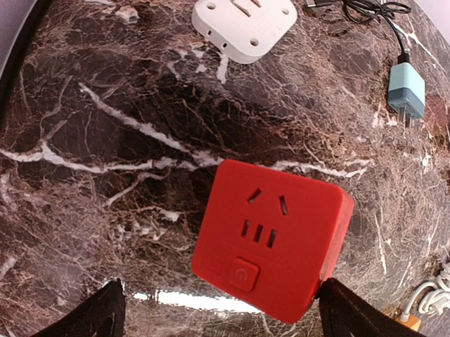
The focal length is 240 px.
### Seen from the camera, does reaching the red plug at (274,229) from its left put the hand between the teal charger at (406,84) and the red plug at (274,229)?
no

### To measure how far the teal charger at (406,84) is from the gripper, holding the tape's zero end at the teal charger at (406,84), which way would the tape run as seen from the camera, right or left?
left

### If the camera's view of one object were obstructed by the other after lining them up, which would be doing the obstructing, the teal charger at (406,84) or the red plug at (274,229)?
the red plug

### If I tell someone to run a cable straight from the camera to one object, which needs less cable, the red plug at (274,229) or the teal charger at (406,84)?
the red plug

### Viewing this photo on a small screen that starts at the top and scrolls down, which of the red plug at (274,229) or the teal charger at (406,84) comes into view last?
the red plug

